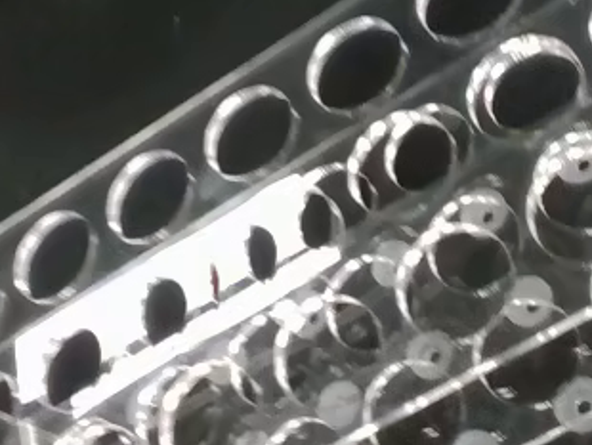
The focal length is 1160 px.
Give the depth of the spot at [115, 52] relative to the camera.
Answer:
Roughly 35.7 cm.
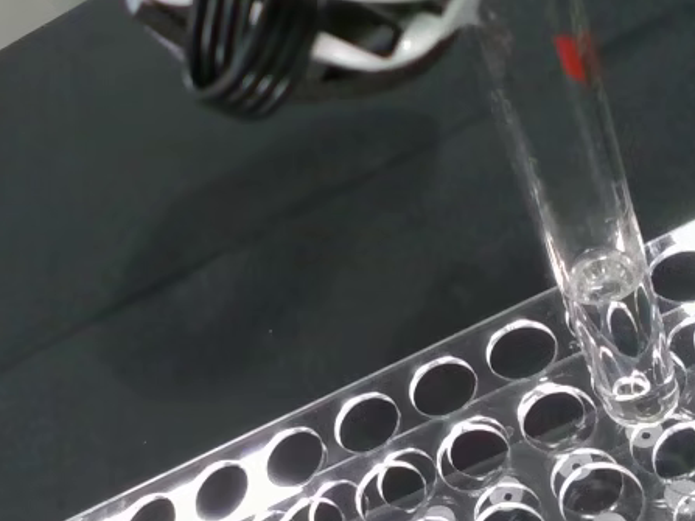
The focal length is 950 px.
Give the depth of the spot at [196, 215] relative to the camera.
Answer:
Roughly 47.9 cm.
